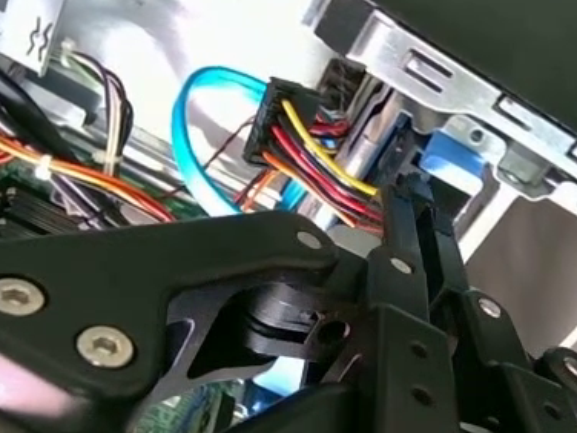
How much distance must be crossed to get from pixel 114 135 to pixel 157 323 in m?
0.20

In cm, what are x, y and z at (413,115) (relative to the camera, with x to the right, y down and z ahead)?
(3.4, -2.7, 16.3)

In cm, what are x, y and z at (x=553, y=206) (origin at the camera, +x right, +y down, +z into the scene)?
(11.6, -0.5, 25.5)

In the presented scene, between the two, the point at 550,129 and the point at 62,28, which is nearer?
the point at 550,129

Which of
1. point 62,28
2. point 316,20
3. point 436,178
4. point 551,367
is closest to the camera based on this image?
point 551,367

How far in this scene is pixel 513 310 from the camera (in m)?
0.24

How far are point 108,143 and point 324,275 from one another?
7.17 inches

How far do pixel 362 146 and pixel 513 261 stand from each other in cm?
13.1

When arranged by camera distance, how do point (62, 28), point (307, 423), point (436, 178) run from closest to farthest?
point (307, 423), point (436, 178), point (62, 28)

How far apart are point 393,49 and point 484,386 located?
7.6 centimetres

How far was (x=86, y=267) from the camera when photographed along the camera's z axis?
8.4cm

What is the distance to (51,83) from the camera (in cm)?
32.3

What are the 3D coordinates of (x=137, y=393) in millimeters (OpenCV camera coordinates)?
(-17, 20, 70)

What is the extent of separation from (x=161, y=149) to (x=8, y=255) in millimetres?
264

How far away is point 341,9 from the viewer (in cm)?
13.5

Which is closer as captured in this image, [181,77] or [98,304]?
[98,304]

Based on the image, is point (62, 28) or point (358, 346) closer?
point (358, 346)

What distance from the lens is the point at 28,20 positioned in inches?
10.16

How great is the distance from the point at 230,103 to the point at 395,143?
6.56 inches

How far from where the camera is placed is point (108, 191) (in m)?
0.24

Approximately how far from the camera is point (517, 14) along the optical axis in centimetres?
12.6

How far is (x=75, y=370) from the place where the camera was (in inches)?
2.71

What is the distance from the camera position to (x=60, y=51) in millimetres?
284
